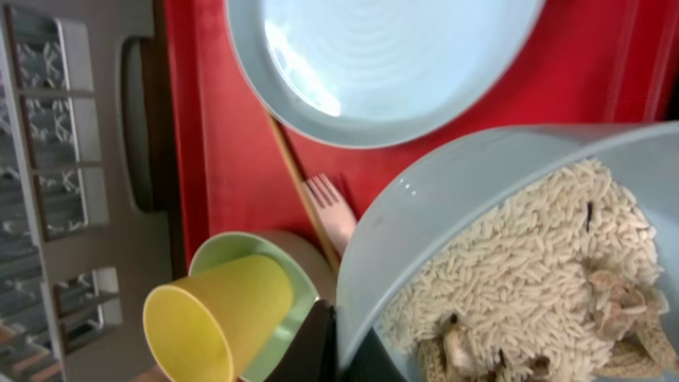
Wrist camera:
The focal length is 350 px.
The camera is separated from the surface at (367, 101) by 215 millimetres.
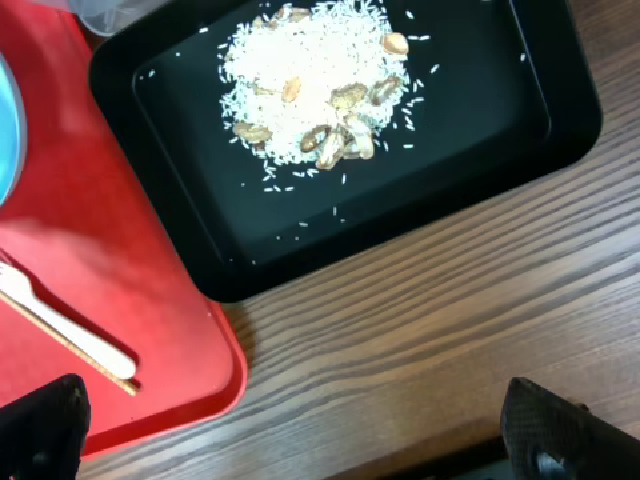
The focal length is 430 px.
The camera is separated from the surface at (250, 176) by 309 millimetres.
